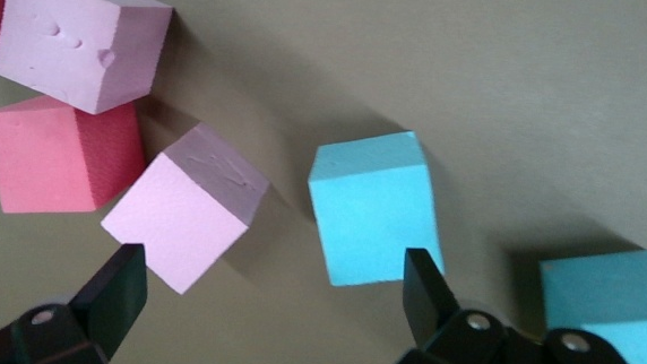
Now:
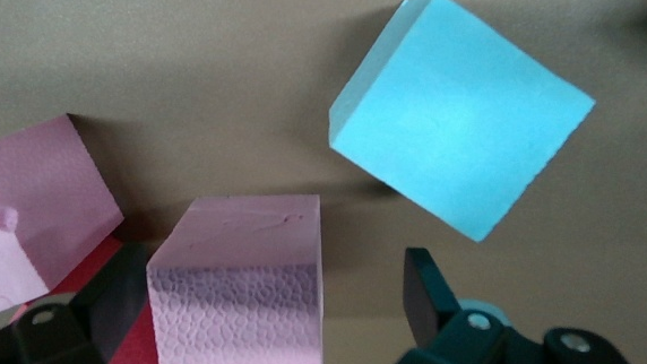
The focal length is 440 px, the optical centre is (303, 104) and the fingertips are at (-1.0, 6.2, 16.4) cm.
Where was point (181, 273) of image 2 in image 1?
[176, 170]
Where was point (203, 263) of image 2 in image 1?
[190, 174]
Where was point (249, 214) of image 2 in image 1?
[226, 162]
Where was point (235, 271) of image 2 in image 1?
[205, 194]
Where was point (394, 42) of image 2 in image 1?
[387, 163]
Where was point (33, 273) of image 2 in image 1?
[95, 98]
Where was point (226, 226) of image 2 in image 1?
[211, 160]
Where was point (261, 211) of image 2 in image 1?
[234, 166]
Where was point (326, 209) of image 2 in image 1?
[268, 195]
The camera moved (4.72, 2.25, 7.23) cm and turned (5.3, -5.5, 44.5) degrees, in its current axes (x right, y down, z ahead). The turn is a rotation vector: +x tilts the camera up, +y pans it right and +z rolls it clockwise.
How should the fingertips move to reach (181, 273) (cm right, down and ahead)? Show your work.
Same point in image 1: (176, 170)
Lens distortion: small
Corrected for the turn = (176, 170) rotated by (-5.3, 5.5, -44.5) degrees = (312, 263)
Parallax in x = 312 - 181 = 131 px
Pixels from centre = 312 - 303 = 9 px
Depth = (focal length * move right - pixels from centre * move ahead) / parallax = (440 * 4.72 - 9 * 7.23) / 131 = (2076.8 - 65.07) / 131 = 2011.73 / 131 = 15.4 cm
Right of the camera = (x - centre x) * depth / focal length = (181 - 303) * 15.4 / 440 = -4.3 cm
Down from the camera = (y - centre y) * depth / focal length = (273 - 104) * 15.4 / 440 = 5.9 cm
From the fingertips = (right, down, depth) - fingertips = (-4.3, 5.9, 15.4) - (-1.0, 6.2, 16.4) = (-3.3, -0.3, -1.0) cm
Would closing now pinch that exact spot? maybe
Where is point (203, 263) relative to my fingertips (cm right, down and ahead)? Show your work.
Same point in image 1: (190, 174)
Lens distortion: small
Corrected for the turn = (190, 174) rotated by (-5.3, 5.5, -44.5) degrees = (325, 256)
Parallax in x = 325 - 203 = 122 px
Pixels from centre = 325 - 303 = 22 px
Depth = (focal length * move right - pixels from centre * move ahead) / parallax = (440 * 4.72 - 22 * 7.23) / 122 = (2076.8 - 159.06) / 122 = 1917.74 / 122 = 15.7 cm
Right of the camera = (x - centre x) * depth / focal length = (203 - 303) * 15.7 / 440 = -3.6 cm
Down from the camera = (y - centre y) * depth / focal length = (263 - 104) * 15.7 / 440 = 5.7 cm
From the fingertips = (right, down, depth) - fingertips = (-3.6, 5.7, 15.7) - (-1.0, 6.2, 16.4) = (-2.6, -0.5, -0.7) cm
Would closing now pinch that exact spot? maybe
